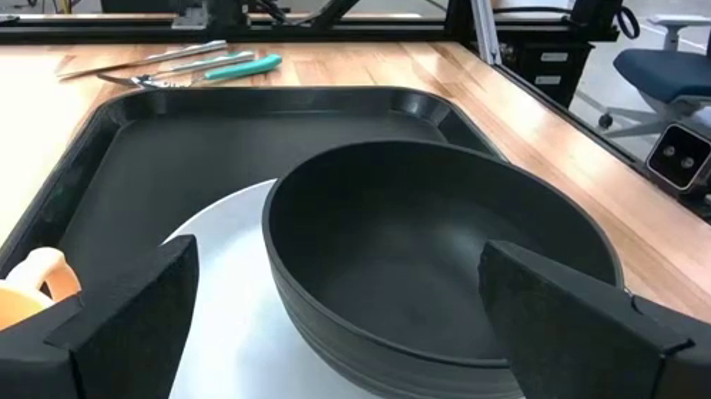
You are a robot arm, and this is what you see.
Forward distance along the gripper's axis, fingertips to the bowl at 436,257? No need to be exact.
around 14 cm

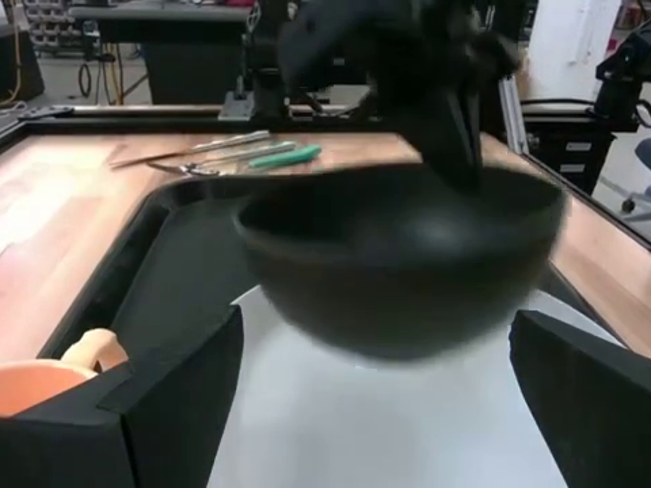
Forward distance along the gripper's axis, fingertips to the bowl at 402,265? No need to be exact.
around 3 cm

